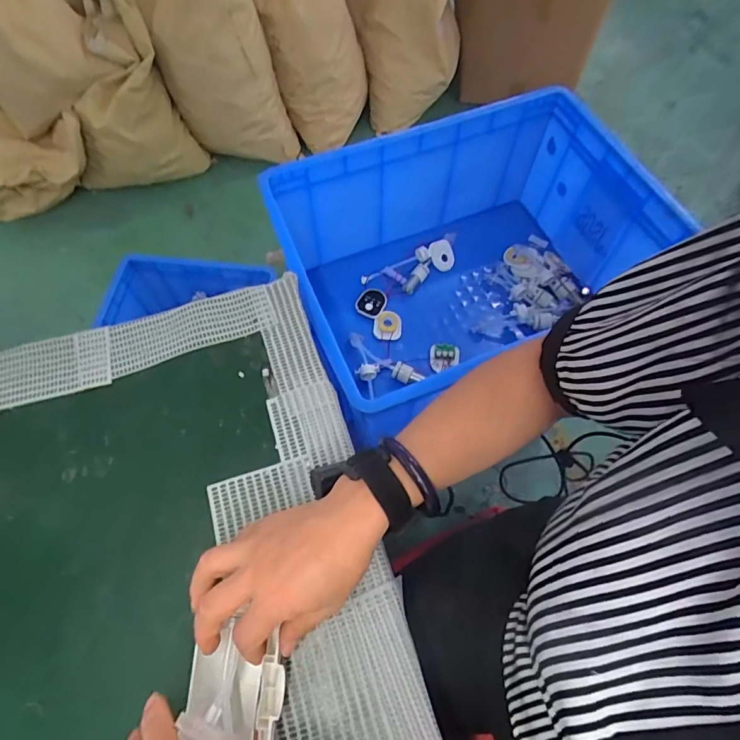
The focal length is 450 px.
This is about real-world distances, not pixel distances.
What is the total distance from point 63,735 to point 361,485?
0.942ft

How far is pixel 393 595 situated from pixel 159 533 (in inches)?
8.21

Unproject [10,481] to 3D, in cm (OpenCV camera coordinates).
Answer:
(-33.1, 10.2, 41.6)

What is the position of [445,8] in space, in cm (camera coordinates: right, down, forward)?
(22.9, -109.9, 137.5)

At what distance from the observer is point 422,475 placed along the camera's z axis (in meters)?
0.327

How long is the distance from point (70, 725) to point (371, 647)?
0.748 ft

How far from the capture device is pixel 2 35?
114.2 cm

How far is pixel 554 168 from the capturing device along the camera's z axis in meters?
0.794

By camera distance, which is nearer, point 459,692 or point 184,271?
point 459,692

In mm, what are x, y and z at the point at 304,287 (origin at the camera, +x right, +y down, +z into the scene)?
(-85, -108, 591)

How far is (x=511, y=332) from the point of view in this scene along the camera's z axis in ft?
2.605

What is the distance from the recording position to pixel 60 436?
0.433m

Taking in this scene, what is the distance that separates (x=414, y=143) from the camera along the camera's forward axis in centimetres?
69.2

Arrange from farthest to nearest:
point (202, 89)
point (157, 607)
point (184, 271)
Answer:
point (202, 89) > point (184, 271) > point (157, 607)

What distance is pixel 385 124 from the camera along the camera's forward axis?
163.2cm

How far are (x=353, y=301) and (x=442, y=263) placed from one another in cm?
18.2

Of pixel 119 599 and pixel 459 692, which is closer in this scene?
pixel 119 599

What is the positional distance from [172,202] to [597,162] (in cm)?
133.3

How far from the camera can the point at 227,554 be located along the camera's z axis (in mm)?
324

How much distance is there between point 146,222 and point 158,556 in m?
1.450

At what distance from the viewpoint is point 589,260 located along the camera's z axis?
768 mm

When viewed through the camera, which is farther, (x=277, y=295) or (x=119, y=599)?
(x=277, y=295)

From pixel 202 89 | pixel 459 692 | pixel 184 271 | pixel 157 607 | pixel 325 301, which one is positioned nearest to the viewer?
pixel 157 607
